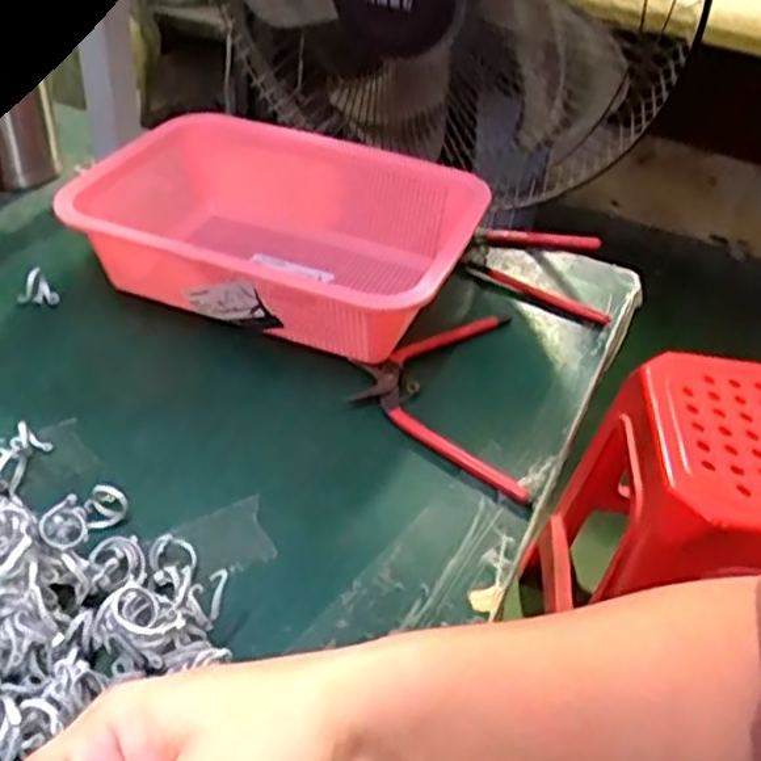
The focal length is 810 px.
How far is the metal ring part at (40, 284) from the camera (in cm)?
56.5
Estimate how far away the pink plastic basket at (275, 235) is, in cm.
58.9
